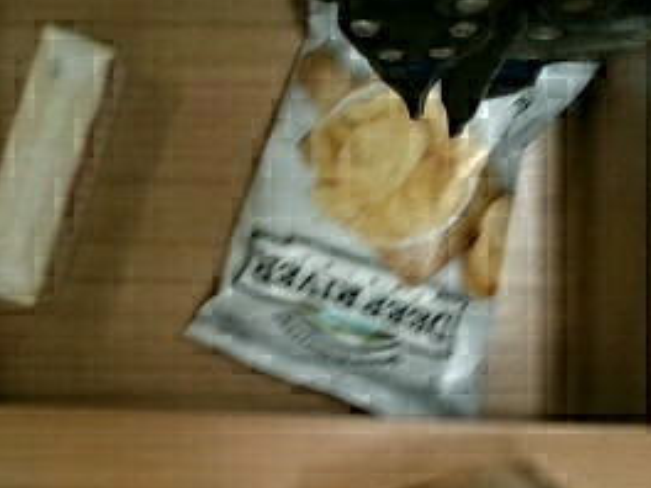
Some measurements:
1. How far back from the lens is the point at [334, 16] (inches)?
12.9in
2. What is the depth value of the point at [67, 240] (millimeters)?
346mm
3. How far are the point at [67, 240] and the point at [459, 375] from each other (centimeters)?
18.6cm
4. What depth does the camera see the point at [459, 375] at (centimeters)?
32.7cm
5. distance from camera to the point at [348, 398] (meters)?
0.336m
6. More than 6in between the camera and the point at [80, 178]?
yes
